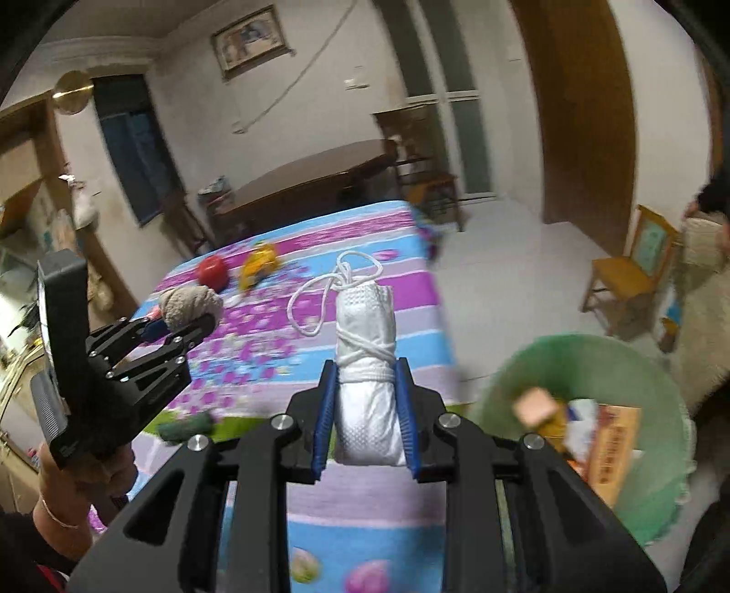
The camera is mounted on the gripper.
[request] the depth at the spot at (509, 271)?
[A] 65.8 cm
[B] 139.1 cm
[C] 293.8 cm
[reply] [B]
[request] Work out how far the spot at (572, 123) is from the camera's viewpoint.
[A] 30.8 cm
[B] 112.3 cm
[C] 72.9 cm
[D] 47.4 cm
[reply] [B]
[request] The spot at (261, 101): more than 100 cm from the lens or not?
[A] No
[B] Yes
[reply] [B]
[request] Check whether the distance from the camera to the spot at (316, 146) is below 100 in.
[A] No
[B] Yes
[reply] [B]
